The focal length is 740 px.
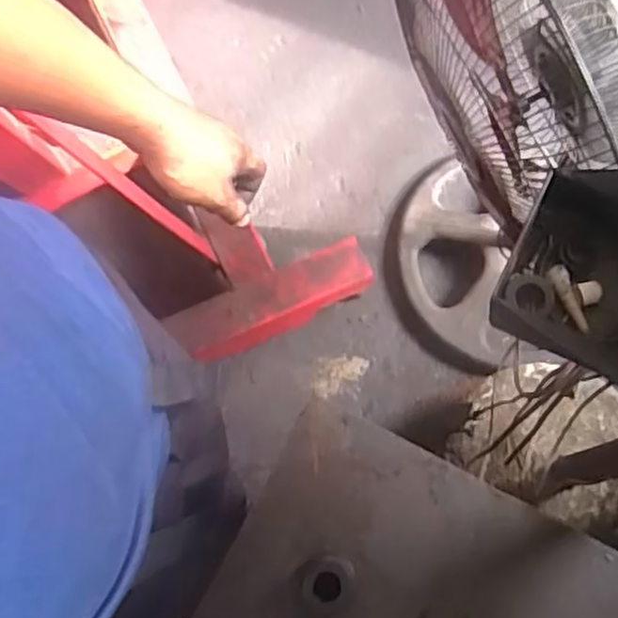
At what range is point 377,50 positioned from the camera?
1670 mm

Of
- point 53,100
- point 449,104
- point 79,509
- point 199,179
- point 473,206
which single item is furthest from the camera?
point 473,206

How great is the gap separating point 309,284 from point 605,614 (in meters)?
0.822

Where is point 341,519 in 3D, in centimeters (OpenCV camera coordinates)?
(3.0, 17.8, 62.5)

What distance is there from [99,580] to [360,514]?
26.5 centimetres

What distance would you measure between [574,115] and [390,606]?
0.538 metres

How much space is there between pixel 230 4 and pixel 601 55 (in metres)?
1.158

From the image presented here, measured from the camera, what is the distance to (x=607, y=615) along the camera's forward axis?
57.7 centimetres

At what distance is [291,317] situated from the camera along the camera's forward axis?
4.363ft

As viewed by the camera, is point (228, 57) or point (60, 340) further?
point (228, 57)

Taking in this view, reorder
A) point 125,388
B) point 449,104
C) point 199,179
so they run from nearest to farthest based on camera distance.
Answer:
point 125,388 → point 199,179 → point 449,104

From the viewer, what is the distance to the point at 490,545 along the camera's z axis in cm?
60.8

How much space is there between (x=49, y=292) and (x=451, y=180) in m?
1.252

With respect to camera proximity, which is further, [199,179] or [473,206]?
[473,206]

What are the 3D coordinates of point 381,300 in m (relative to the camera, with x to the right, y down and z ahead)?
(0.152, -0.016, 1.485)

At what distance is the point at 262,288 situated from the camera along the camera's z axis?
4.292 ft

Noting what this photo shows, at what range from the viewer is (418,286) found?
1468 mm

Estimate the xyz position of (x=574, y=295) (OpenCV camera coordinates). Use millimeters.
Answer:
(170, -8, 452)

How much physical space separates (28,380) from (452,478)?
38.7 centimetres

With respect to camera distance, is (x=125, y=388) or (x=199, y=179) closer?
(x=125, y=388)

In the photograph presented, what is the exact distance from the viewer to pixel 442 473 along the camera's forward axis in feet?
2.023

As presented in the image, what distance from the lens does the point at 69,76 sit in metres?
0.492

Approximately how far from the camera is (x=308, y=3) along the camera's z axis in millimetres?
1730
